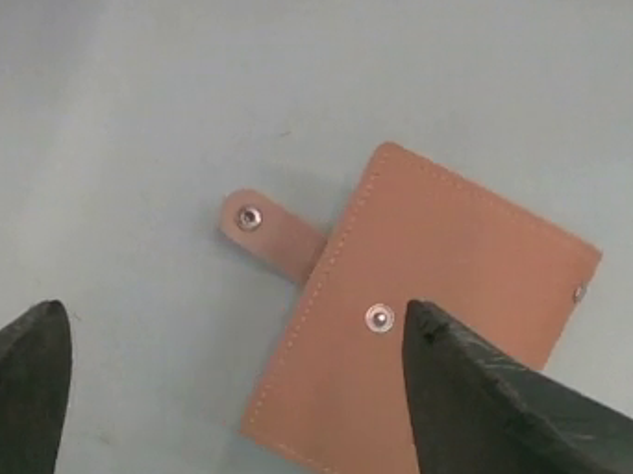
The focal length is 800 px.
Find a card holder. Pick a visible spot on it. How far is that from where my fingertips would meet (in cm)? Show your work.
Where the fingertips would meet: pixel (236, 320), depth ≈ 14.9 cm
Card holder: pixel (434, 241), depth ≈ 26.0 cm
Forward = object depth - fingertip depth = 26.0 - 14.9 = 11.1 cm
Right of the fingertips ≈ 6.4 cm
Down from the fingertips ≈ -1.2 cm
Total distance = √(forward² + right² + down²) = √(11.1² + 6.4² + (-1.2)²) = 12.9 cm
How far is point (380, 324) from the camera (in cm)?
26.3
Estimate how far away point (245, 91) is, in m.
0.354
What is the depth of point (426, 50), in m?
0.323
